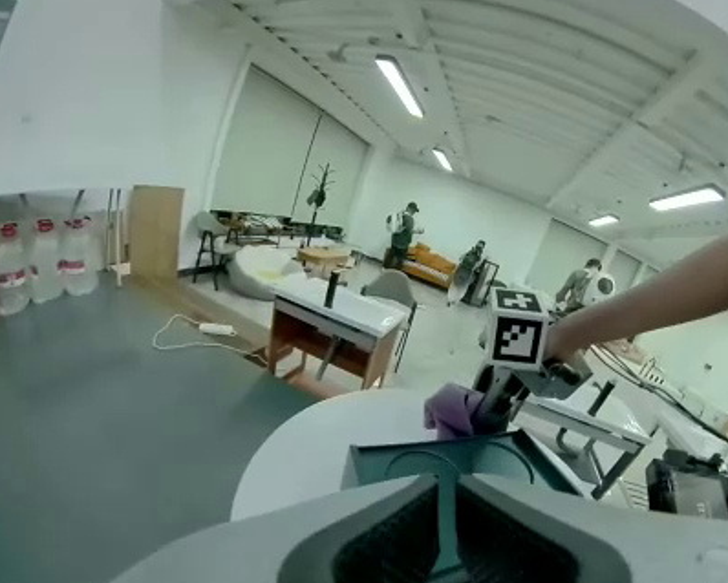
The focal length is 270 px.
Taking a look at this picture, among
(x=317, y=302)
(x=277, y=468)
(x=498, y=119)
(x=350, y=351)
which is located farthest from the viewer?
(x=498, y=119)

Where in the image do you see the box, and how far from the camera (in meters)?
[412, 466], 0.247 meters

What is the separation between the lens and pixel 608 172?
260.8 centimetres

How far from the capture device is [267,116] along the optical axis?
3.692m

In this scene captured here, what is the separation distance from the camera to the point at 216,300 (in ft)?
9.373

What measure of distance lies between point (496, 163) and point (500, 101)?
1907 mm

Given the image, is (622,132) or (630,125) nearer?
(630,125)

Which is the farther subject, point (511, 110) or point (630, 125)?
point (511, 110)

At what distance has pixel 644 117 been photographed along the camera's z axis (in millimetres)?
1259

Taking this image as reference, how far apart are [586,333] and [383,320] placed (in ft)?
3.662

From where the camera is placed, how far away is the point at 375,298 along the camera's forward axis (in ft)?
8.281

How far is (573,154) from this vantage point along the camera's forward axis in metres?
2.781

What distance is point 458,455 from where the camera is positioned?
0.266 meters

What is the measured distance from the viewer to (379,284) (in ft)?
8.400

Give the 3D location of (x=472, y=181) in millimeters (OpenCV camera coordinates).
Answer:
(1846, -2053, 4678)

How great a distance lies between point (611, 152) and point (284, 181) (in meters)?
4.419

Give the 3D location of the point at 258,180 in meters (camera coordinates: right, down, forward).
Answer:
(-1.531, -1.588, 4.031)

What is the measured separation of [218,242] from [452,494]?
11.813 ft
